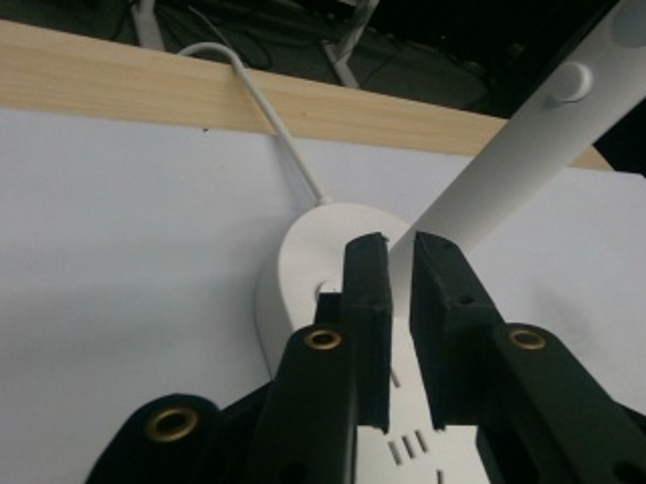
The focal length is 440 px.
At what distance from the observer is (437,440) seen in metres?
0.156

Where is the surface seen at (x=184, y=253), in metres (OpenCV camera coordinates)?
(-0.059, 0.005, 0.195)

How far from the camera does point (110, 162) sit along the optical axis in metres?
0.206

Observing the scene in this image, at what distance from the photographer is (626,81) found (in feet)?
0.332

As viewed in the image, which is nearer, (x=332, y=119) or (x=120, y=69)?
(x=120, y=69)

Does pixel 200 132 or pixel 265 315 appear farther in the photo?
pixel 200 132

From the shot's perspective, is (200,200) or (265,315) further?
(200,200)

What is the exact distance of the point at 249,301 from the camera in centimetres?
19.3

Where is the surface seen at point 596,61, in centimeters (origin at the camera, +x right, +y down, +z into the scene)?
(6.8, -4.5, 10.3)

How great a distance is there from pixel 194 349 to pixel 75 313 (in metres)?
0.043

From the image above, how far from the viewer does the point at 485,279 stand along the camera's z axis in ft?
0.909

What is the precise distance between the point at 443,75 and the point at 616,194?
2016mm

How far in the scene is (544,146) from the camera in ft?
0.388

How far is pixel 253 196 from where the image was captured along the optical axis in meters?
0.231

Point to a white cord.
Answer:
(269, 111)

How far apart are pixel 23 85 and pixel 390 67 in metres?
2.015

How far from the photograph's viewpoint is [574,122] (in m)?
0.111

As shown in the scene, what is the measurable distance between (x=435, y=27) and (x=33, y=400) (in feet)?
8.339
